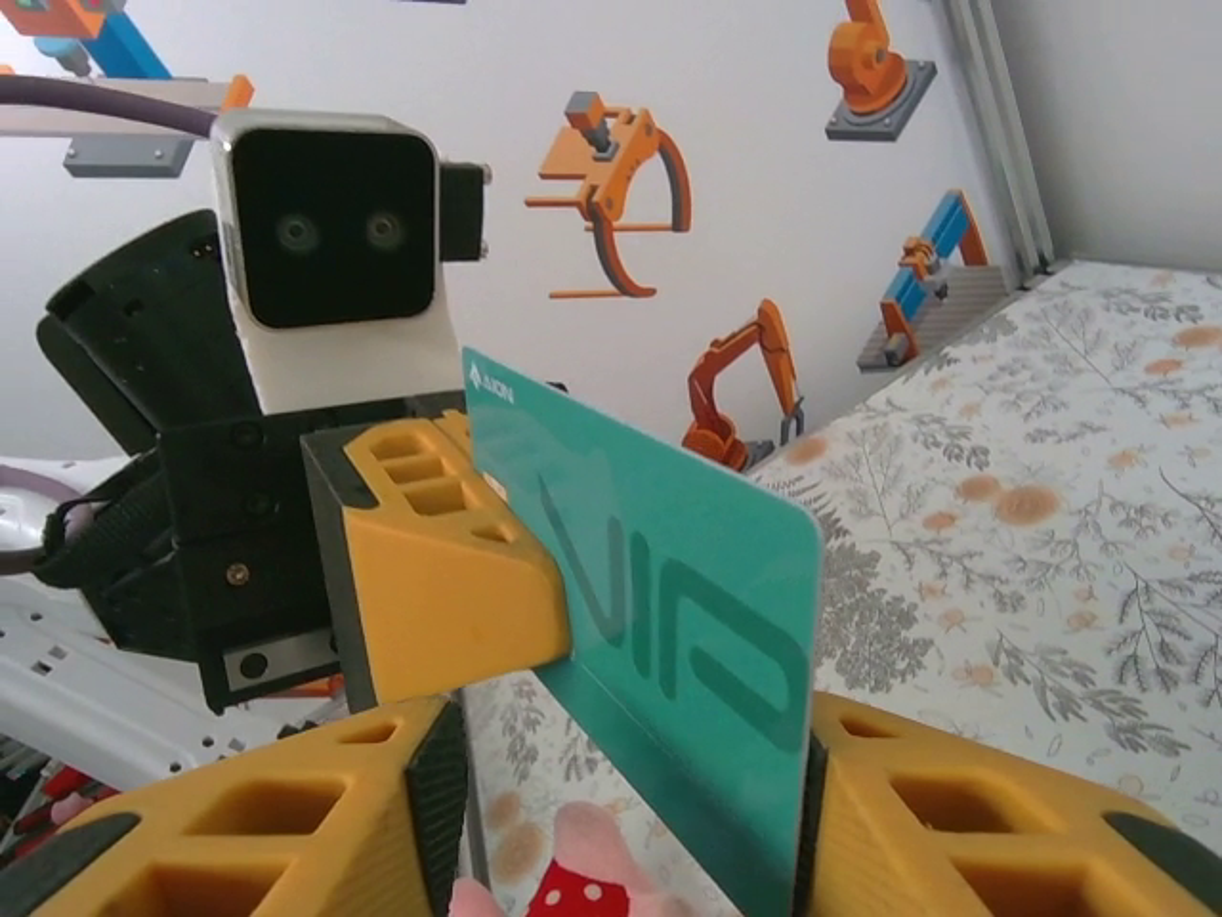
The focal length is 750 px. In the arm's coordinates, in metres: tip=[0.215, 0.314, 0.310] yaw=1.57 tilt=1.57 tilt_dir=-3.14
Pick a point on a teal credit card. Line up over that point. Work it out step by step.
Teal credit card: at (690, 564)
Going straight down, the gripper lands at: (624, 741)
Offset right in the image ≈ 0.020 m
Offset up in the image ≈ -0.004 m
Image right, in the arm's axes = (cos(yaw), sin(yaw)) = (cos(1.57), sin(1.57)) = (0.001, 1.000)
Image up, in the arm's axes = (-sin(yaw), cos(yaw)) = (-1.000, 0.001)
Move = offset right * image right + offset up * image up = 0.020 * (0.001, 1.000) + (-0.004) * (-1.000, 0.001) = (0.004, 0.020) m
Target = tip + move = (0.215, 0.314) + (0.004, 0.020) = (0.219, 0.334) m
Length of the move = sqrt(0.004^2 + 0.020^2) = 0.02040 m
Lined up to begin with (within 0.02 m)? 0.02040 >= 0.02, so no
